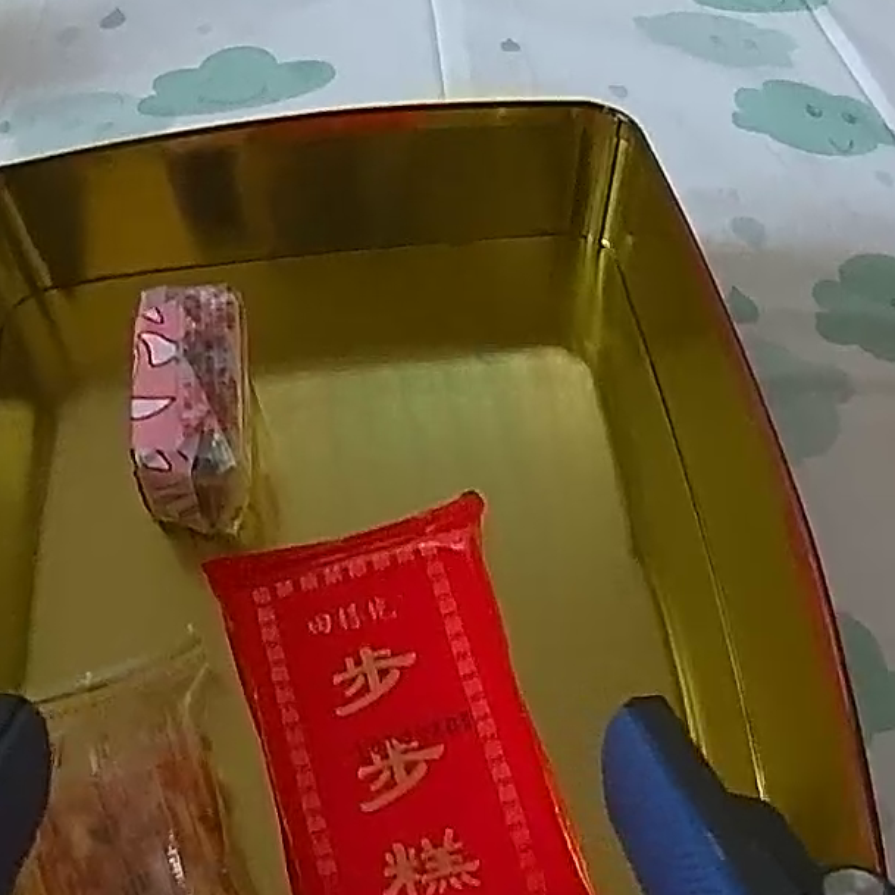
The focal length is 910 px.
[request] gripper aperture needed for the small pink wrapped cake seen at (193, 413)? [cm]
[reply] 2.6 centimeters
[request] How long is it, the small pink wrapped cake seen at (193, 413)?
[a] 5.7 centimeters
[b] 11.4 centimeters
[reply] [a]
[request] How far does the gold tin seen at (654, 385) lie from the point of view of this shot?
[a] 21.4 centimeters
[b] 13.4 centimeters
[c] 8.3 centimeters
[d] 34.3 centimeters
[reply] [a]
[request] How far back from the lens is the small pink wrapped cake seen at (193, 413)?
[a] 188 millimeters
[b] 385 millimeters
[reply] [a]
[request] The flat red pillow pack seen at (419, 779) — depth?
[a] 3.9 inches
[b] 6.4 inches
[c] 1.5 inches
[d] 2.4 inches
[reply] [b]
